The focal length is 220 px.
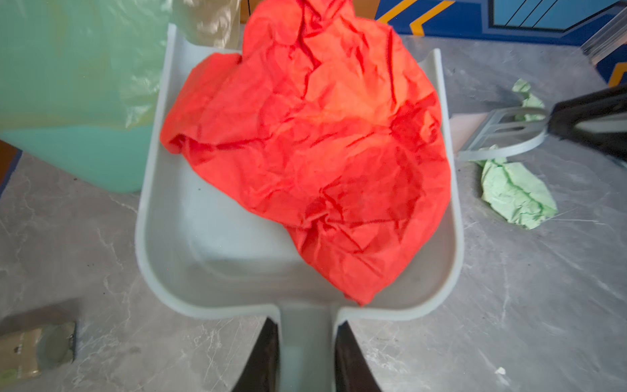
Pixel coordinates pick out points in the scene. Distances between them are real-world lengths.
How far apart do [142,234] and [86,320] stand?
28.9 centimetres

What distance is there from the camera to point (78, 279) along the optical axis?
263 millimetres

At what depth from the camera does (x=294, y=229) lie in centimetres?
8.6

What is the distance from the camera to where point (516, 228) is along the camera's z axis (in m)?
0.363

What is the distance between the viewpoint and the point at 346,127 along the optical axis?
9.5 centimetres

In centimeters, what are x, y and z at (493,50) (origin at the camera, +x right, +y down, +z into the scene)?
(41.3, -31.4, 52.5)

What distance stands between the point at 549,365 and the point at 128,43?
526mm

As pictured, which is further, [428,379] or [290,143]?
[428,379]

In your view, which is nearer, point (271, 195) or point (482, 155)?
point (271, 195)

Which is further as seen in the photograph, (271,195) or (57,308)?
(57,308)

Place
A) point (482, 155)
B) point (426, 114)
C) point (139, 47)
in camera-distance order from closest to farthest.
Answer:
point (426, 114)
point (139, 47)
point (482, 155)

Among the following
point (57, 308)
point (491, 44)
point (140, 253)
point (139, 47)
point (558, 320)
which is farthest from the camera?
point (491, 44)

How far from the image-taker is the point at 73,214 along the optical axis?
28.7 cm

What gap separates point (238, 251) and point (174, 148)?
49 millimetres

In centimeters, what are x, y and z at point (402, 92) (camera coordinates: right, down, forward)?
(3.9, -4.3, 10.0)

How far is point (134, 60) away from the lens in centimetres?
13.8

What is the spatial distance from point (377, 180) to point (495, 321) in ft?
1.136

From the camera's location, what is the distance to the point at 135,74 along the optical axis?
14.3 centimetres

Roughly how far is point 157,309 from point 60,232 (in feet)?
0.531

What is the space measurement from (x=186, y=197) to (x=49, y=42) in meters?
0.107

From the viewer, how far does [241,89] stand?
8.4 centimetres

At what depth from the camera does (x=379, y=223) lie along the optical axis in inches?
3.12

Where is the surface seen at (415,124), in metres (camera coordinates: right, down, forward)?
(0.043, -0.028, 0.097)
